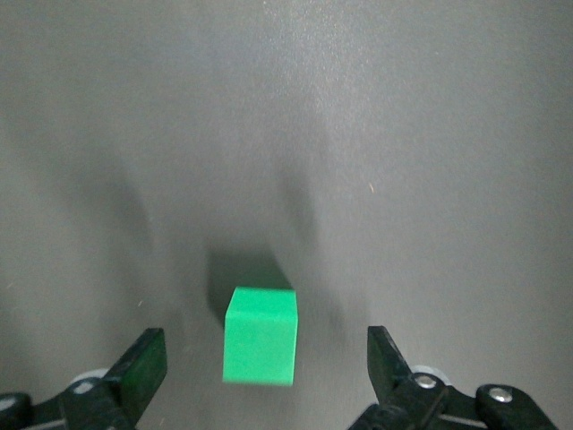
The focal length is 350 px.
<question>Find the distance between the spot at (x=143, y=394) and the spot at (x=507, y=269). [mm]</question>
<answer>195 mm</answer>
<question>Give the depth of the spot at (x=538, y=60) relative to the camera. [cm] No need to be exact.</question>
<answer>The spot at (x=538, y=60) sits about 18 cm away.</answer>
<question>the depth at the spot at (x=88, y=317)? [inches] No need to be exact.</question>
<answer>Maybe 8 in.</answer>
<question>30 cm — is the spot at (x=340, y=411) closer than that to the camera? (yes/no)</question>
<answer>yes</answer>
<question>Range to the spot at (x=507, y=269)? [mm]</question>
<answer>Roughly 197 mm from the viewpoint.</answer>
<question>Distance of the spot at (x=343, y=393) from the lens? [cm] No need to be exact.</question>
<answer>It's roughly 21 cm from the lens.</answer>
